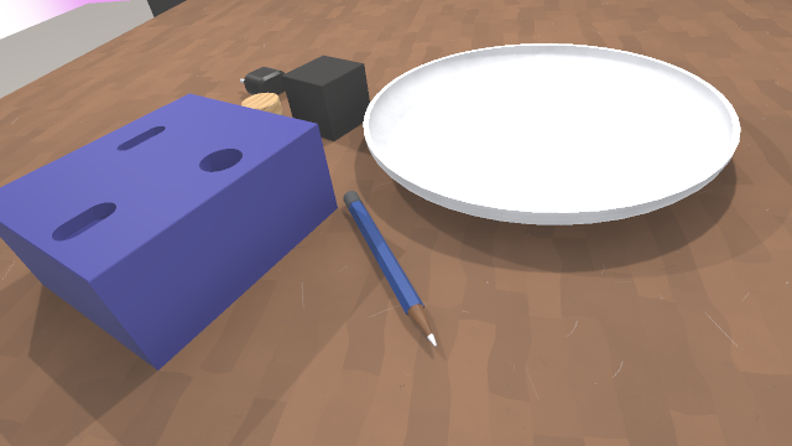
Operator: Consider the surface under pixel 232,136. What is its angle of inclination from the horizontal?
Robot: 0°.
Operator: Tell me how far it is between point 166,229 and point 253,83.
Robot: 29.7 cm.
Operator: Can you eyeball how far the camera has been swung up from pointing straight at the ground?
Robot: 50°.
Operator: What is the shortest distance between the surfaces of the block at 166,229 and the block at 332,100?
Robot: 7.2 cm.
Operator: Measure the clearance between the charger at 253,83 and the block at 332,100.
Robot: 7.4 cm.
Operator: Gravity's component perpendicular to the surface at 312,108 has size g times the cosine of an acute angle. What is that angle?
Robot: 90°.
